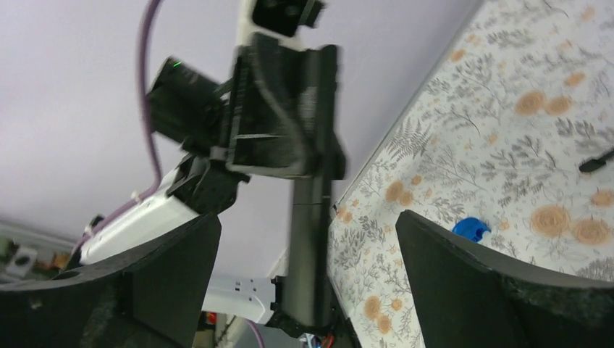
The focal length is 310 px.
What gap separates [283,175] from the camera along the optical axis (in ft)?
0.586

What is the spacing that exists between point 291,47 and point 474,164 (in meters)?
0.368

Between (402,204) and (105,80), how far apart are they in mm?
630

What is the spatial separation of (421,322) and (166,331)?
90 mm

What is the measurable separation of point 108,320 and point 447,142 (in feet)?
1.871

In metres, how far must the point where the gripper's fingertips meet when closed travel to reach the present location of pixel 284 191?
0.681

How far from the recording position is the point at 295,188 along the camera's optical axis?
18.6 cm

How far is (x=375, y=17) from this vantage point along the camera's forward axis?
67.8 cm

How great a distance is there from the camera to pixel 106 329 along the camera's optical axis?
0.067 metres

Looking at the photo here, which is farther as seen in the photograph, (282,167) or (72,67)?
(72,67)

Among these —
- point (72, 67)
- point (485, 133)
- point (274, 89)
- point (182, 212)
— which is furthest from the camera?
point (72, 67)

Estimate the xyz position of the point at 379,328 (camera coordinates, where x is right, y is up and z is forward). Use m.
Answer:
(0.114, -0.248, 0.510)

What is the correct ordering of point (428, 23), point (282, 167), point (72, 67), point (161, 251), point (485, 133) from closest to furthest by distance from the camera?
point (161, 251) < point (282, 167) < point (485, 133) < point (72, 67) < point (428, 23)

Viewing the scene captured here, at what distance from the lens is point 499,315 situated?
0.069m

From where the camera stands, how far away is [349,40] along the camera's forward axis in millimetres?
688

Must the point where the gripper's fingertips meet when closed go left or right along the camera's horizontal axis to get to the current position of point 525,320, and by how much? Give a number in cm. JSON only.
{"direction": "right", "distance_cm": 4.3}

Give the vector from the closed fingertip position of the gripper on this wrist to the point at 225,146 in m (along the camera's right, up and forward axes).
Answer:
(-0.062, 0.041, 0.085)

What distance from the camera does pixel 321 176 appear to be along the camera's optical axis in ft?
0.538

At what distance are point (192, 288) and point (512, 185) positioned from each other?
0.440 m

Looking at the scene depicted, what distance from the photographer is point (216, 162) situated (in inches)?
12.73

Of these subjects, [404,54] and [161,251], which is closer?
[161,251]

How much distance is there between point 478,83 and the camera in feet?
1.786

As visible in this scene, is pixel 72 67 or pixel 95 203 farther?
pixel 95 203

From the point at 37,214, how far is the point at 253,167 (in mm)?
780

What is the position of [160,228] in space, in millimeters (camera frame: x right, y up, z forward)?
(-178, -61, 372)

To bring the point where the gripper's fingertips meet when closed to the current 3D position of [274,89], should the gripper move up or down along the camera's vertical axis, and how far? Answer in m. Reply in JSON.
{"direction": "up", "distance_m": 0.075}

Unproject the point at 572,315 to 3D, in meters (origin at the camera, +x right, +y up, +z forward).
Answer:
(0.043, -0.023, 0.051)
